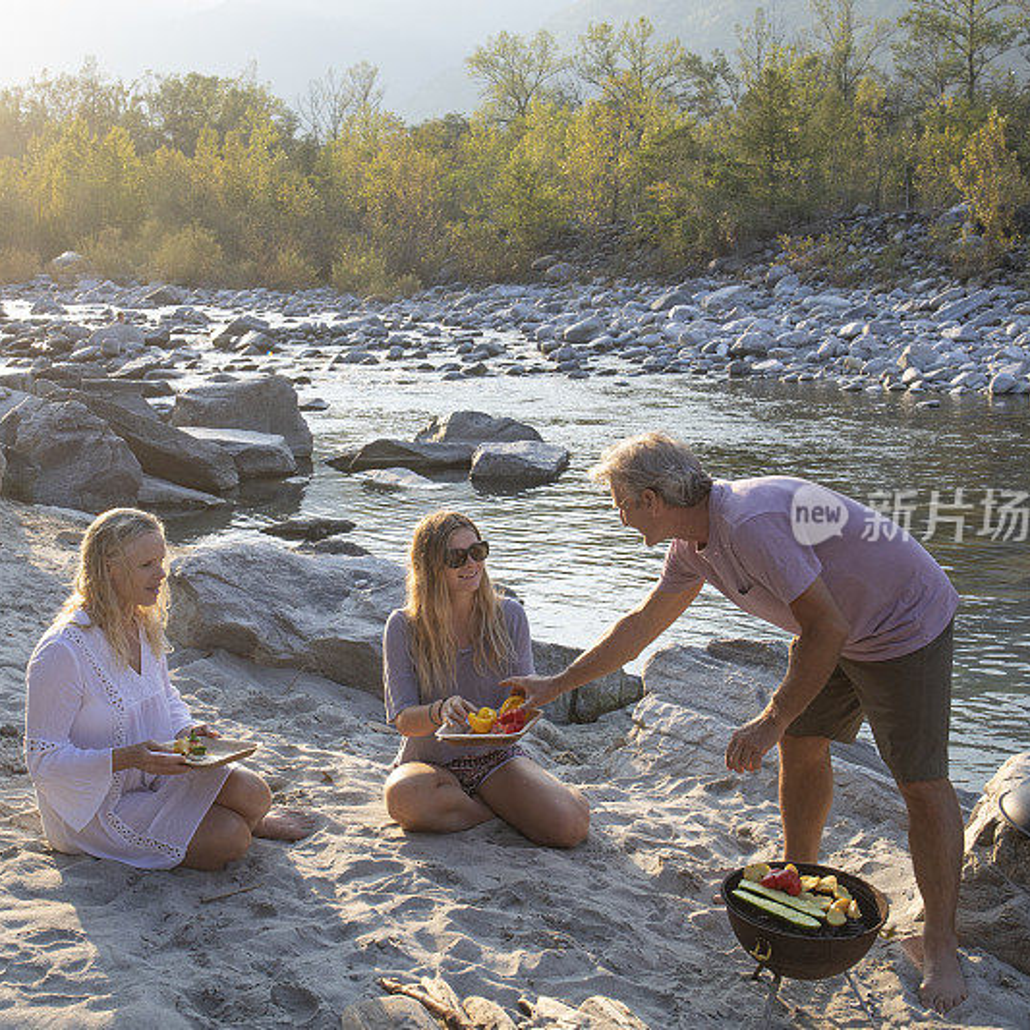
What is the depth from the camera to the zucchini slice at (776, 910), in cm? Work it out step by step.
Edge pixels: (731, 891), (820, 927)
Actual span parallel to the image plane ≈ 26.5 cm
Span in pixels = √((820 − 731)² + (927 − 891)²) = 96 px
Focal length ≈ 1210 px
Depth = focal length × actual span ÷ span in pixels = 1210 × 26.5 ÷ 96 = 334.0 cm
